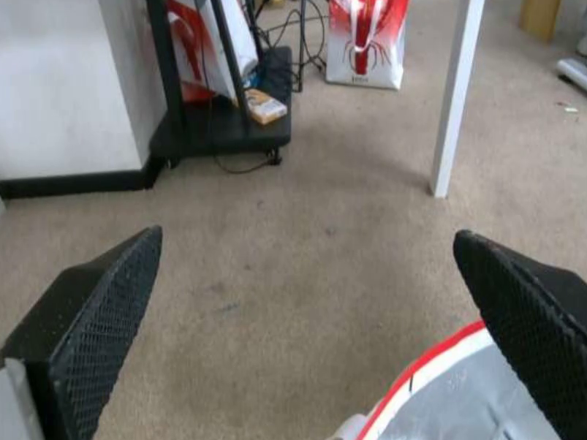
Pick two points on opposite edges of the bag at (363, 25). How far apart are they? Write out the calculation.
Physical size ≈ 26.2 cm
Edges: (329, 22), (403, 29)
Size in pixels = √((403 - 329)² + (29 - 22)²) = 74 px
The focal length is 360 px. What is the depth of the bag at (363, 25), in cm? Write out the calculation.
Depth = focal length × physical size / size in pixels = 360 × 26.2 / 74 = 127.5 cm
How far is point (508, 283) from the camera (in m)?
0.09
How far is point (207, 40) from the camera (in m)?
0.98
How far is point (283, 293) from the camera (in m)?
0.71
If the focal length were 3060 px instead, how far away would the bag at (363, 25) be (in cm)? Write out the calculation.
Depth = focal length × physical size / size in pixels = 3060 × 26.2 / 74 = 1083.4 cm
